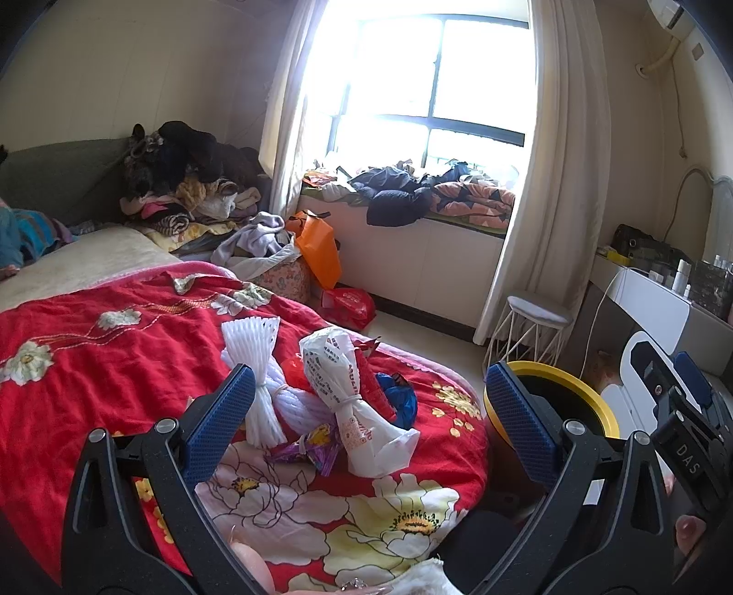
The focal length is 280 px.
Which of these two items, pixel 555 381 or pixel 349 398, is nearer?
pixel 349 398

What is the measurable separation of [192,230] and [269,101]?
107.4 cm

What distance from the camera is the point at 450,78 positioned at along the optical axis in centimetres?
179.9

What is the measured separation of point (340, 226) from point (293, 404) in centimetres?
163.0

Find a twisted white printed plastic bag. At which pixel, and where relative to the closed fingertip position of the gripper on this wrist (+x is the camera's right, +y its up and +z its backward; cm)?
(352, 402), offset (-1.3, -6.9, -11.8)

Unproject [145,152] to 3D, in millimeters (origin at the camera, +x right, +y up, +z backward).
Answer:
(-1303, 828, -1128)

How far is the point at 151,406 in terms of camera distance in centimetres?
24.3

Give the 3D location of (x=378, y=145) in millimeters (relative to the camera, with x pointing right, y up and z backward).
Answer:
(107, 1270, -2209)

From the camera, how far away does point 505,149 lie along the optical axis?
1.80 meters

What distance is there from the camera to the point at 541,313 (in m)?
1.01

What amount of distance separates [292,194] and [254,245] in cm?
60.9

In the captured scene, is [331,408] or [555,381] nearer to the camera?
[331,408]

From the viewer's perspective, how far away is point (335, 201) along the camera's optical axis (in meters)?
1.79

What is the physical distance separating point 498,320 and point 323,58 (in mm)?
2107

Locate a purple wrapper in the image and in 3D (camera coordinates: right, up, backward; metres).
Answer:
[311,446], at (-0.052, -0.145, -0.234)

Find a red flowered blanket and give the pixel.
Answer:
[92,366]

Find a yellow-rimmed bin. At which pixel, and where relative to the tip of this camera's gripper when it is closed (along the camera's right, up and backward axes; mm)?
(591, 402), offset (425, -175, -243)

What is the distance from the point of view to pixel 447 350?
1500 millimetres

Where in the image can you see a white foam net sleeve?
(254, 357)

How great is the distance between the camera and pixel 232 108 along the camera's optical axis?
2046 mm

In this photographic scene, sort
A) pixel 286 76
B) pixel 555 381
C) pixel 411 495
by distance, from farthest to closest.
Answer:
pixel 286 76, pixel 555 381, pixel 411 495

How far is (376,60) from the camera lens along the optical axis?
78.81 inches
